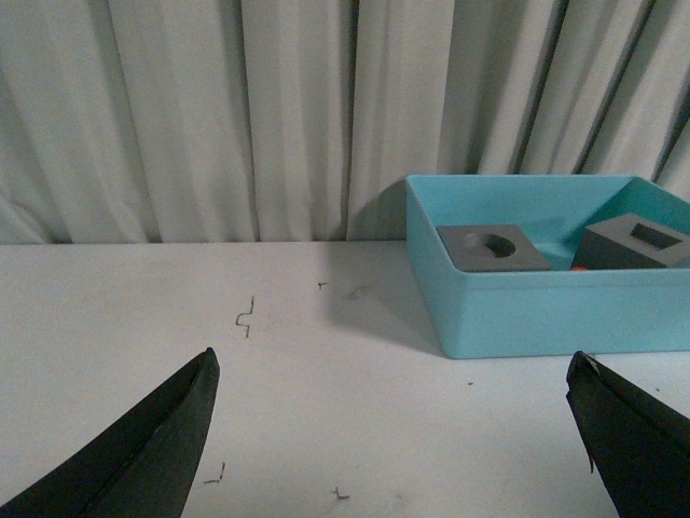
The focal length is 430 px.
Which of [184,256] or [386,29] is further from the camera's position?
[184,256]

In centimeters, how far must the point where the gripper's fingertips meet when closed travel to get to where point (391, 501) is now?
24.7

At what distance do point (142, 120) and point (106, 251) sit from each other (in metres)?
0.19

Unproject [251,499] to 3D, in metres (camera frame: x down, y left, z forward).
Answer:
(0.164, 0.065, 0.300)

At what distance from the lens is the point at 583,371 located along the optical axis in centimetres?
9.3

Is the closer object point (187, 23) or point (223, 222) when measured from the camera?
point (187, 23)

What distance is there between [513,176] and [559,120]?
0.08m

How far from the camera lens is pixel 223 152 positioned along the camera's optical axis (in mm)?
538

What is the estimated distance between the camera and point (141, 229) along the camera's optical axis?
605 mm

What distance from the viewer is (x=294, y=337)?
0.45 m

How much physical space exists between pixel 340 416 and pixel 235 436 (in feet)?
0.28

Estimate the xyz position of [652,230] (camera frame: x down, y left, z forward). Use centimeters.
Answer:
(-3.9, -33.9, 46.9)

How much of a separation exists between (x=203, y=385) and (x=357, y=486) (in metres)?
0.26

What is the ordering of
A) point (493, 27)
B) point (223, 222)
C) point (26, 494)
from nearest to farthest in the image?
point (26, 494)
point (493, 27)
point (223, 222)

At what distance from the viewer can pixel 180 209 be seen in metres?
0.58

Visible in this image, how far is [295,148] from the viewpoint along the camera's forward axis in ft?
1.73

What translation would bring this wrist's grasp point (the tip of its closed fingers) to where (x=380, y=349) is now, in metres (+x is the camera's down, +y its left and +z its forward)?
(0.063, -0.027, 0.332)

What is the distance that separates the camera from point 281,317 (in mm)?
473

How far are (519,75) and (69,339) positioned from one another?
57.5 cm

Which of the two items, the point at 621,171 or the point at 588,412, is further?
the point at 621,171

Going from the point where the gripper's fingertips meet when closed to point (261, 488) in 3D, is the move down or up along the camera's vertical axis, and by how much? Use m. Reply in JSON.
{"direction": "down", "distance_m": 0.139}

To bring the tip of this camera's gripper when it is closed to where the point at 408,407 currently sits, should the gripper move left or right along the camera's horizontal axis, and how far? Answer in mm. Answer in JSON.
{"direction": "right", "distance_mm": 46}

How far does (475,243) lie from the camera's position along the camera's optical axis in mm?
460

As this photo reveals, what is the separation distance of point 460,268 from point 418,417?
14.1 cm

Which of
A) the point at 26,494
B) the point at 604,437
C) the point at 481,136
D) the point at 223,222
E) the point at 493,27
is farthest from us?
the point at 223,222

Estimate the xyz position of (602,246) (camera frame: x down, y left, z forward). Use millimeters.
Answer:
(-20, -280, 464)

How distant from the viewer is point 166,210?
1.891ft
